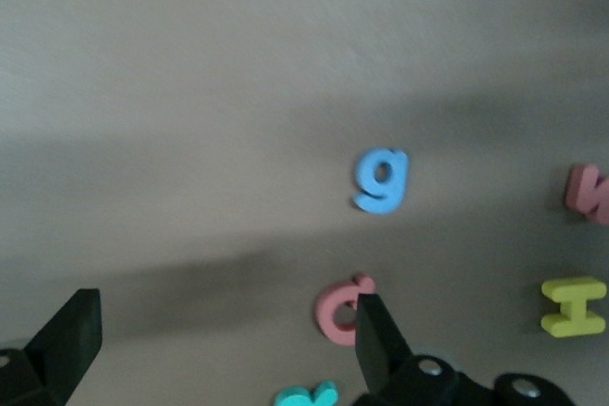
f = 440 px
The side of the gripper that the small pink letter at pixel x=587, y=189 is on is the right.
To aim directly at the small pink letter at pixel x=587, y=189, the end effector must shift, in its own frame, up.
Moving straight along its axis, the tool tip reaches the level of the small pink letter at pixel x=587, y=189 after 7.1 cm.
